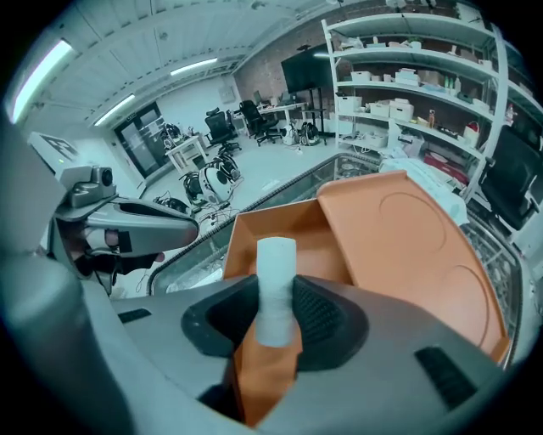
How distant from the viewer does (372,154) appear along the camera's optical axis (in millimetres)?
1531

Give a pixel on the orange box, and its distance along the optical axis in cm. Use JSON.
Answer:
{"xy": [339, 238], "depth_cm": 10.5}

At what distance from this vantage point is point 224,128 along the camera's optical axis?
270.8 cm

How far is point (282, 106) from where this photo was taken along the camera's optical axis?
2.26 metres

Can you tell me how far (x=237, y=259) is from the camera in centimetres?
15.9

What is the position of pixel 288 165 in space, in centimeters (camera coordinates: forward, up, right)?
(182.1, 70.4, 17.6)

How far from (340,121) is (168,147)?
3028mm

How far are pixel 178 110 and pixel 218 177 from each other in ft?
15.49

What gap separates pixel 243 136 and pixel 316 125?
3.00 meters

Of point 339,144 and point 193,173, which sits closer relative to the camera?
point 193,173

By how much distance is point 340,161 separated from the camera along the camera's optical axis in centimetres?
32.9

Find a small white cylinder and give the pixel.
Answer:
(276, 289)

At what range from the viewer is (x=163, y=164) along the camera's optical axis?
383.5 centimetres

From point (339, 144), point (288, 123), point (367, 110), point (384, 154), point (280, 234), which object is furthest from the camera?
point (288, 123)

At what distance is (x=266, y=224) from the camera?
18.8 cm

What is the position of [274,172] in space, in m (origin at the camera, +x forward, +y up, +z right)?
(1.763, 0.566, -0.023)

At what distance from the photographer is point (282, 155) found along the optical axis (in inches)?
84.11

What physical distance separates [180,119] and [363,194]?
5.94 metres

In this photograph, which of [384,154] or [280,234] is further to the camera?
[384,154]
